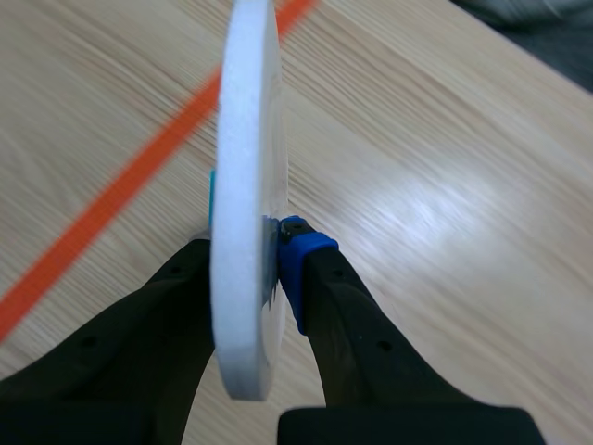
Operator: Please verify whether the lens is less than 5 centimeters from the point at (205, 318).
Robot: no
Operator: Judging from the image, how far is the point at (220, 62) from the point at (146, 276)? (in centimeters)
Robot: About 16.7 centimeters apart.
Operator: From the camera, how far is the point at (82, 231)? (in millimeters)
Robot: 241 millimeters or so.
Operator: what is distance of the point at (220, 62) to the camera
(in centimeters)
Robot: 27.6 centimeters.
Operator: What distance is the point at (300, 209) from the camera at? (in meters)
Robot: Maybe 0.257 meters.
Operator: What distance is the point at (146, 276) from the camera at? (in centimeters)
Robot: About 23.9 centimeters from the camera.
